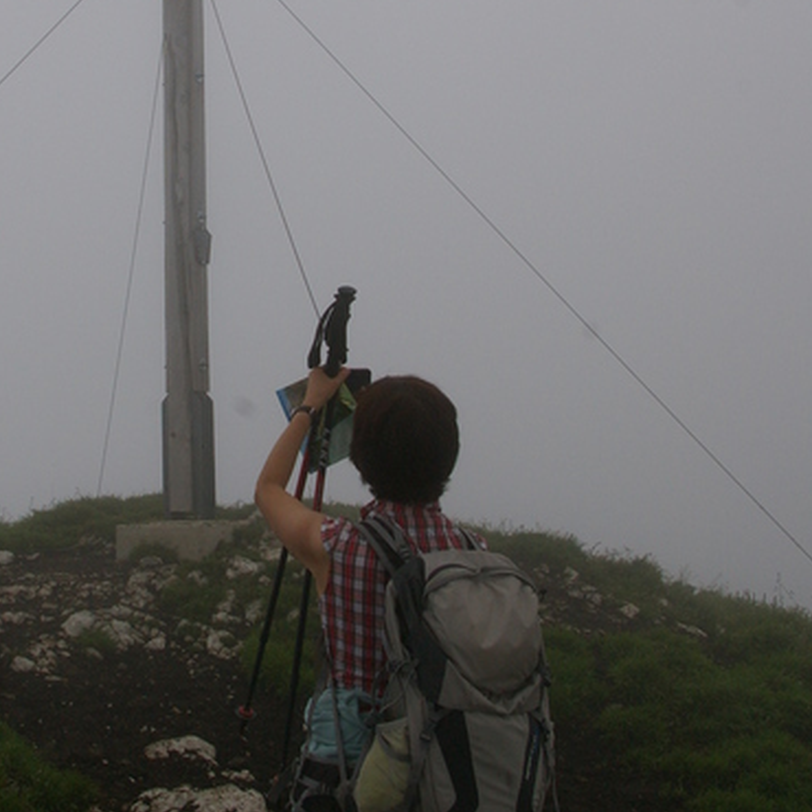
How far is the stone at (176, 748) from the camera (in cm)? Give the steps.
Opposite edges: (144, 749), (216, 754)
Actual size ≈ 35.3 cm
Size in pixels = √((216 − 144)² + (754 − 749)²) = 72 px
Focal length ≈ 1210 px
Distance = focal length × actual size ÷ size in pixels = 1210 × 35.3 ÷ 72 = 593.2 cm
